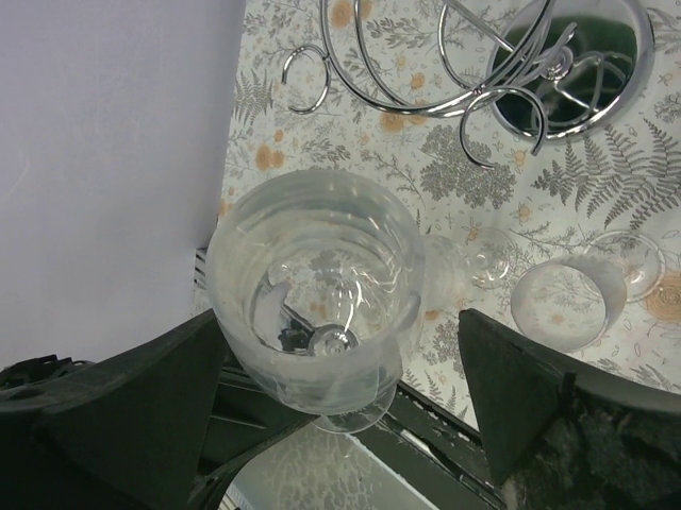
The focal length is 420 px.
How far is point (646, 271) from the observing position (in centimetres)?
38.0

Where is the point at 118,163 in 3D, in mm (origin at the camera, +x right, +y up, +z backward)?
(-405, 174, -742)

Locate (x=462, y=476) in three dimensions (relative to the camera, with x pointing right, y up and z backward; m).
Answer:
(0.151, -0.278, -0.529)

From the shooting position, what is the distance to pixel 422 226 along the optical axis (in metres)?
0.534

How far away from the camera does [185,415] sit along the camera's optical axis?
0.109m

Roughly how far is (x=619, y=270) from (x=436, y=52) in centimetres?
31.9

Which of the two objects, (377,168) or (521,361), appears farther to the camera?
(377,168)

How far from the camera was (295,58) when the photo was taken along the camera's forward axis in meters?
0.649

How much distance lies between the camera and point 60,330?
2.565 ft

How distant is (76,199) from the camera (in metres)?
0.715

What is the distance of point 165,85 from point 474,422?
746 millimetres

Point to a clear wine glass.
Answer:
(314, 267)

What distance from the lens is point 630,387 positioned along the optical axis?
7.6 centimetres

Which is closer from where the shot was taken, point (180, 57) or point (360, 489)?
point (360, 489)

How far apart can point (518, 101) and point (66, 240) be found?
0.750m

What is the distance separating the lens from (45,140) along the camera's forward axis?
653mm

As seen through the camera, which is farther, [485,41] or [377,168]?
[377,168]

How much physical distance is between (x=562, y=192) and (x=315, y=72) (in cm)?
40.5
